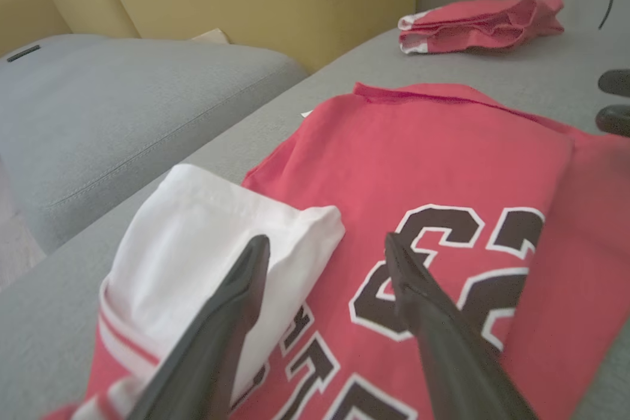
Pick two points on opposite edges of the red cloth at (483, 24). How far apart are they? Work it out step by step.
True size ≈ 18.8 cm
Endpoints: (402, 30), (557, 20)
Size in the image = √((557 - 402)² + (30 - 20)²) = 155 px
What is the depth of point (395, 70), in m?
0.346
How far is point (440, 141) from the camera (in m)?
0.195
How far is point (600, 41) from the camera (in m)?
0.320
